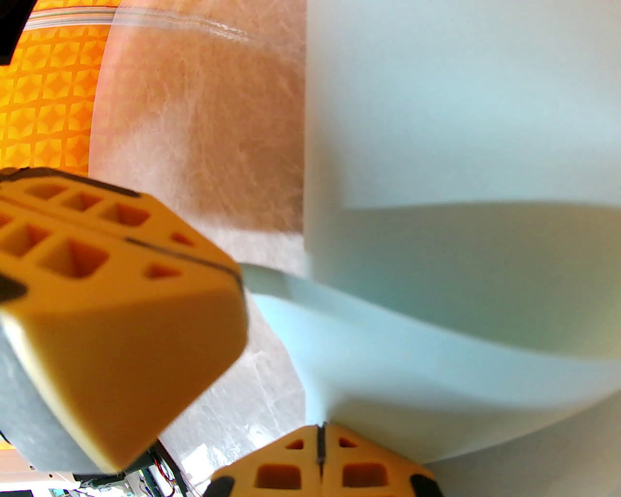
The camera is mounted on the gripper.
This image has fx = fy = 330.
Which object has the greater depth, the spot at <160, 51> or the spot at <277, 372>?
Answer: The spot at <160, 51>.
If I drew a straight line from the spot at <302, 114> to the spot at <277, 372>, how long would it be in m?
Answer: 0.081 m.
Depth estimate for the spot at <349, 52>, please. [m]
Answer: 0.065 m.
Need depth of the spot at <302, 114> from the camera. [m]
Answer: 0.080 m.
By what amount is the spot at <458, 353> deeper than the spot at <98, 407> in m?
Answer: 0.024 m.
